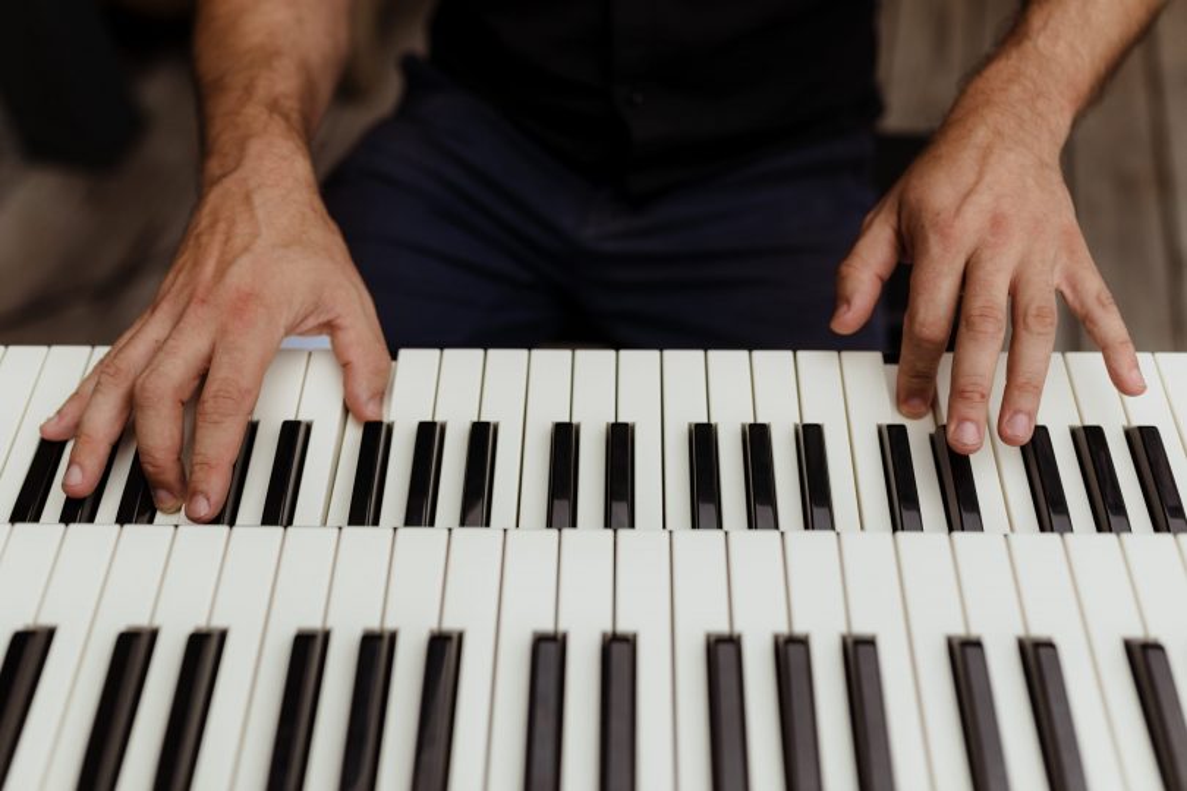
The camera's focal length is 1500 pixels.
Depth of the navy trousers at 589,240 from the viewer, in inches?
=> approximately 39.4 inches
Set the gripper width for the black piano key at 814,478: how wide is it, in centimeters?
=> approximately 1.3 centimeters
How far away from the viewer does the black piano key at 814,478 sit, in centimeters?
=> approximately 71.8 centimeters
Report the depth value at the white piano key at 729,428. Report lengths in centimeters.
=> approximately 74.1 centimeters
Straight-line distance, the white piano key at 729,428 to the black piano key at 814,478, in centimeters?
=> approximately 5.0 centimeters
